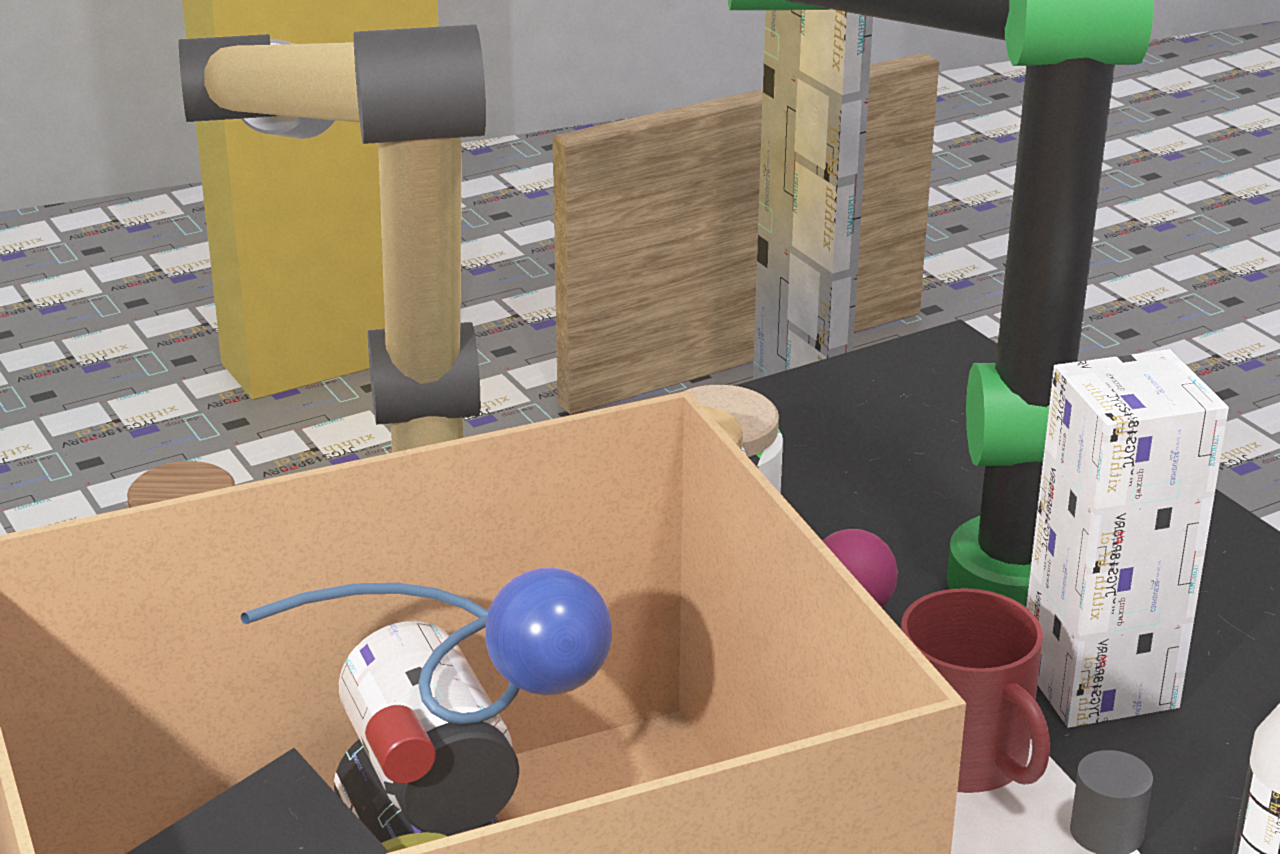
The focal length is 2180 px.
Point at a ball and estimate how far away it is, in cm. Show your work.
Location: (548, 631)
Edges: (485, 631), (611, 631)
Size in the image = 611 - 485 = 126 px
Actual size ~ 6.3 cm
Depth = focal length * actual size / size in the image = 2180 * 6.3 / 126 = 109.0 cm
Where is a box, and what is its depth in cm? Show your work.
Location: (1122, 532)
Edges: (1103, 720), (1145, 353)
Size in the image = sqrt((1145 - 1103)**2 + (720 - 353)**2) = 369 px
Actual size ~ 22.2 cm
Depth = focal length * actual size / size in the image = 2180 * 22.2 / 369 = 131.2 cm
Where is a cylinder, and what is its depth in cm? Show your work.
Location: (400, 743)
Edges: (382, 708), (418, 778)
Size in the image = sqrt((418 - 382)**2 + (778 - 708)**2) = 79 px
Actual size ~ 3.8 cm
Depth = focal length * actual size / size in the image = 2180 * 3.8 / 79 = 104.9 cm
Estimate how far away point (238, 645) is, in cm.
115.6
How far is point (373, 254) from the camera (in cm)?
322.3
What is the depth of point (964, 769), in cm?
123.8
